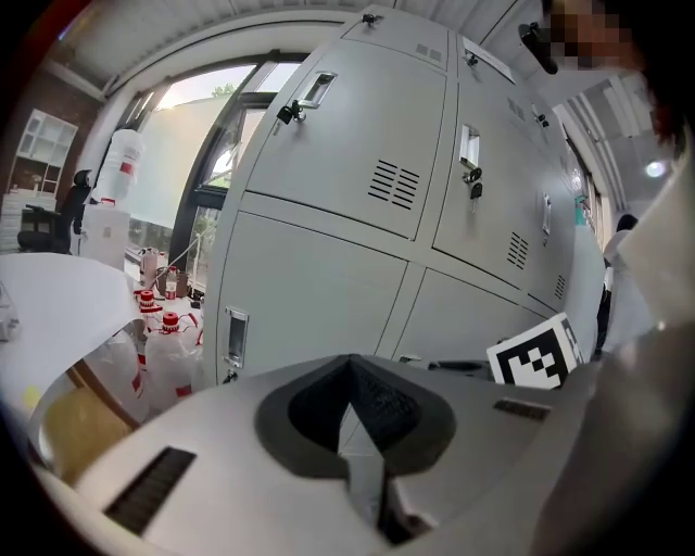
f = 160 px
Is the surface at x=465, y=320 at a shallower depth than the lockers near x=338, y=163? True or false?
false

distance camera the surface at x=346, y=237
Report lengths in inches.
8.5 inches

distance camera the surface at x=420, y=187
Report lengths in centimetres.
21.4 centimetres

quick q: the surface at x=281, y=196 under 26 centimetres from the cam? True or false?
true

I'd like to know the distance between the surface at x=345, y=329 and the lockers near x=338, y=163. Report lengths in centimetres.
23.8 centimetres

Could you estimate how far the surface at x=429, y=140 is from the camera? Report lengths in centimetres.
20.5 centimetres

